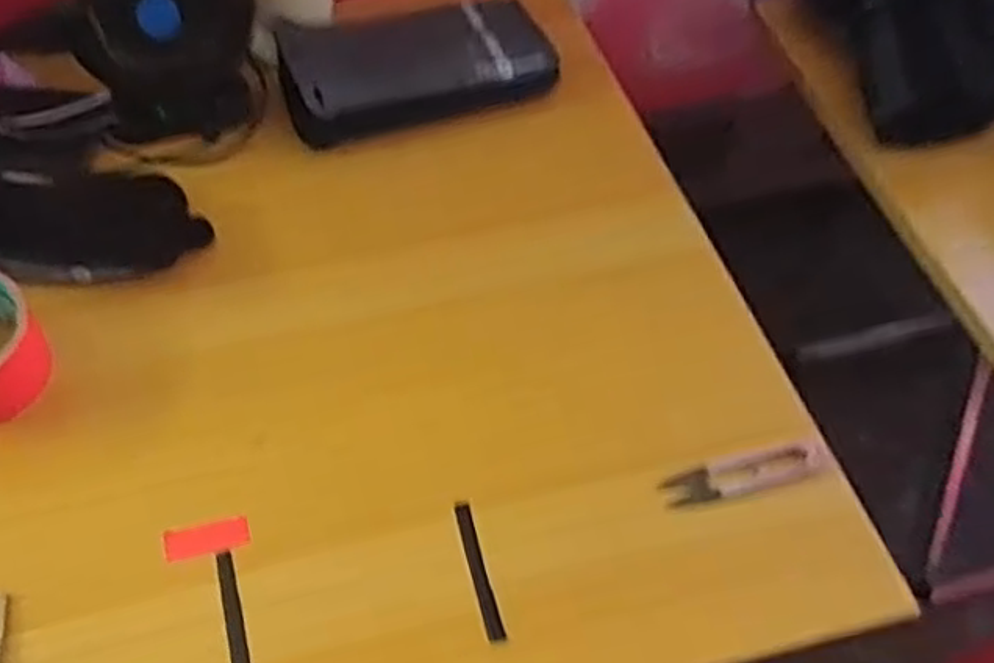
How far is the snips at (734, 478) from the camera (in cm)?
53.4
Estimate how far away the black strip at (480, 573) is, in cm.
51.1
